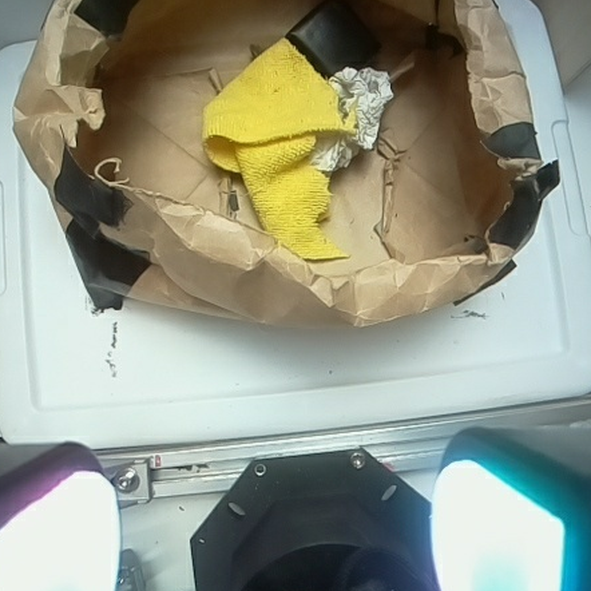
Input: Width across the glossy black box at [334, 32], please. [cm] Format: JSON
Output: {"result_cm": 4.9}
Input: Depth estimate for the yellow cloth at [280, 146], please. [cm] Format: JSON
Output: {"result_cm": 27.2}
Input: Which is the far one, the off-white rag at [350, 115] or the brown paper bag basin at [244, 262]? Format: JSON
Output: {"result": "off-white rag"}
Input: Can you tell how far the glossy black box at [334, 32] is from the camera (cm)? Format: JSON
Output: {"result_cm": 28.1}
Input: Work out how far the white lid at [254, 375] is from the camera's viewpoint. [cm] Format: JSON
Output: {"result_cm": 30.7}
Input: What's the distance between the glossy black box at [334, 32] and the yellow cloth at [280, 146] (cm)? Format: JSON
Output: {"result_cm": 9.0}
